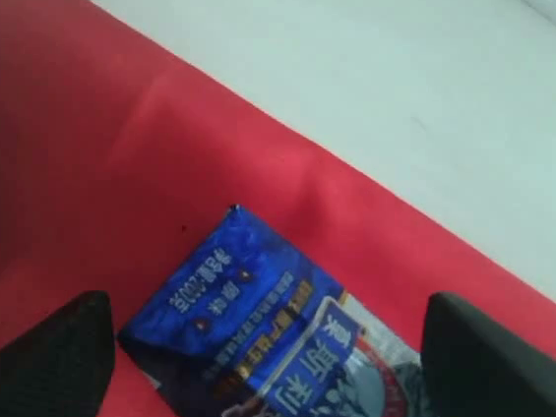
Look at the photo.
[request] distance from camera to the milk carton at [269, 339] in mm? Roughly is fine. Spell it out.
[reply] one hundred seventeen millimetres
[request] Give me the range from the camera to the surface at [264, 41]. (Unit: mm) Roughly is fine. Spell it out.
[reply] one hundred ninety-six millimetres
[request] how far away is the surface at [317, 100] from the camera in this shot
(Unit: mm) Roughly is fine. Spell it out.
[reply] one hundred ninety-two millimetres
